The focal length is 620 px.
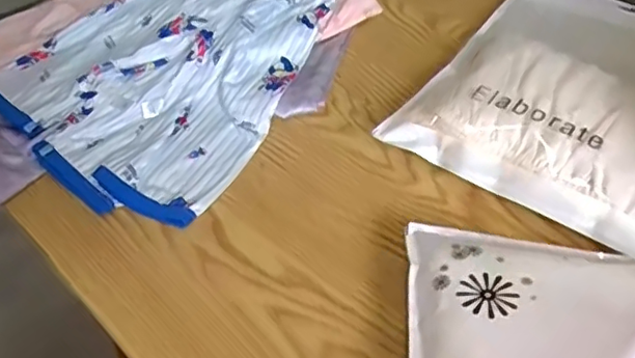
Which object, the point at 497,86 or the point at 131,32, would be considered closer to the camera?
the point at 497,86

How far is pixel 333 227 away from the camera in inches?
19.79

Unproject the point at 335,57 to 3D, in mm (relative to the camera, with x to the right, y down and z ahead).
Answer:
(19, -129, 657)

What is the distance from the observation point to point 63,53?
0.676 m

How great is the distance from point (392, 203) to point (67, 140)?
0.312 meters

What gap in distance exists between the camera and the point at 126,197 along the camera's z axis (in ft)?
1.749

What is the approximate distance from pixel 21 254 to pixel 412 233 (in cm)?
129.3

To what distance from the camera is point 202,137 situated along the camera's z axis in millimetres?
582

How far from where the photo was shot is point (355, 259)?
47.9cm

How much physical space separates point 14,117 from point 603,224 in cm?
53.5

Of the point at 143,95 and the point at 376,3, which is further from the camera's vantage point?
the point at 376,3

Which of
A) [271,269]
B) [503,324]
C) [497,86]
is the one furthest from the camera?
[497,86]

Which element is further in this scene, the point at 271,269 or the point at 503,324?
the point at 271,269

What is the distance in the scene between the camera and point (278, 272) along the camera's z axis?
475 mm

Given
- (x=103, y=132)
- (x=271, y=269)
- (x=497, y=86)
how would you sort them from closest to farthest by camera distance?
1. (x=271, y=269)
2. (x=497, y=86)
3. (x=103, y=132)

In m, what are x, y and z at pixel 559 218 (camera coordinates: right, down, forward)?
(0.177, 0.029, 0.464)

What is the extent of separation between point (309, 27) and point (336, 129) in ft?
0.477

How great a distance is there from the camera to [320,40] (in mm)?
665

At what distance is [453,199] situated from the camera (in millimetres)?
518

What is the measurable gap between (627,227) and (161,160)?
1.245ft

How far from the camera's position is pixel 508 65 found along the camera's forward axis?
55.4cm

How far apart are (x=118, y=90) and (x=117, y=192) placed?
128 millimetres

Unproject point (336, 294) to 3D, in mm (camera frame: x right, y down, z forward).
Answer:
(14, 85, 459)
